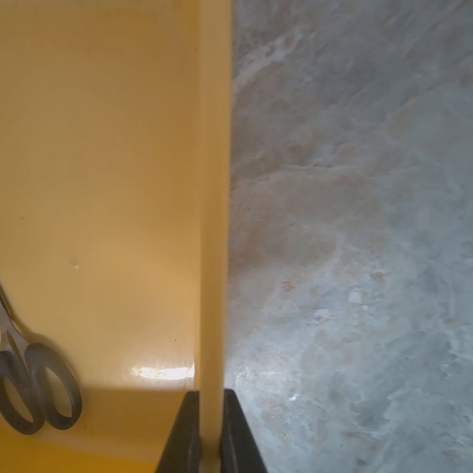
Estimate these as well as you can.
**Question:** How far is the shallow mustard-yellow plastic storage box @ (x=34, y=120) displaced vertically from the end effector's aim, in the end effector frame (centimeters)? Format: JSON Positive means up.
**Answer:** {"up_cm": 8.3}

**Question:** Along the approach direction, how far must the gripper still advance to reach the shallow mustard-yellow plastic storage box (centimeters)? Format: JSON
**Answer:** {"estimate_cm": 7.4}

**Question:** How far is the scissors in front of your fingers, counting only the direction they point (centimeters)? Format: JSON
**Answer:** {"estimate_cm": 5.1}

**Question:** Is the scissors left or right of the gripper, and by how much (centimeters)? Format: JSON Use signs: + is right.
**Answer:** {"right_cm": -11.3}

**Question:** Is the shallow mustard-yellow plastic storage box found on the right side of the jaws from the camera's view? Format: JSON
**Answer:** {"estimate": false}

